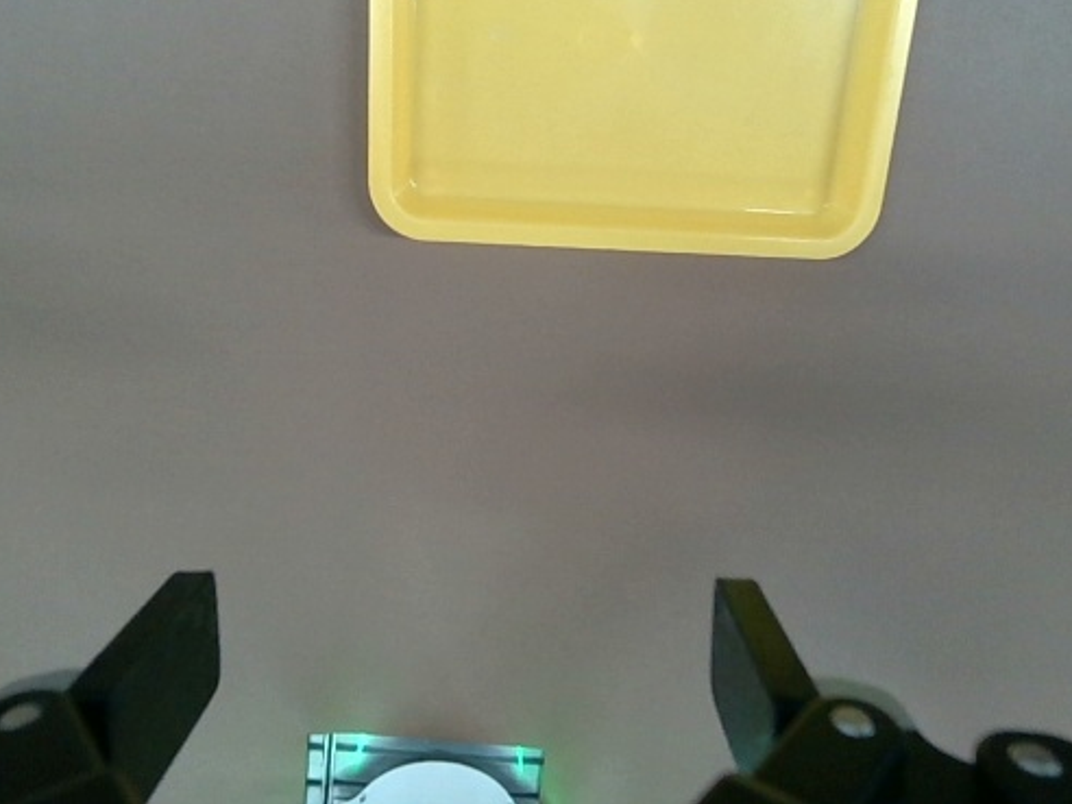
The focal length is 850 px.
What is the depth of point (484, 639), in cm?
67.0
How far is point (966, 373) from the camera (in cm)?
61.6
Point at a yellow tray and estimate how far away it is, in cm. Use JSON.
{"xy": [652, 20], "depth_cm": 53.8}
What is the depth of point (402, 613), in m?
0.660
